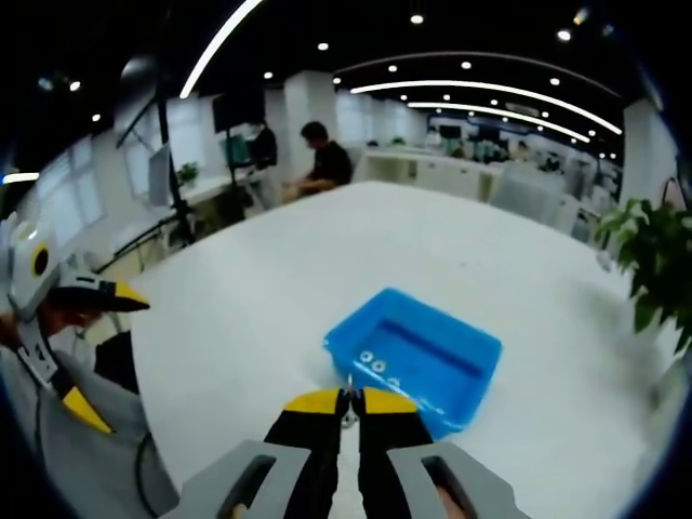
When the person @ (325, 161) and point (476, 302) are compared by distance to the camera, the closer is point (476, 302).
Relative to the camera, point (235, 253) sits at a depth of 54cm.
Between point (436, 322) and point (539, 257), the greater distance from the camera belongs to point (539, 257).
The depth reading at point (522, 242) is 53cm.
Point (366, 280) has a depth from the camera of 41cm.
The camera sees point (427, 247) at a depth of 51cm.
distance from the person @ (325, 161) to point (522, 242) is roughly 170cm
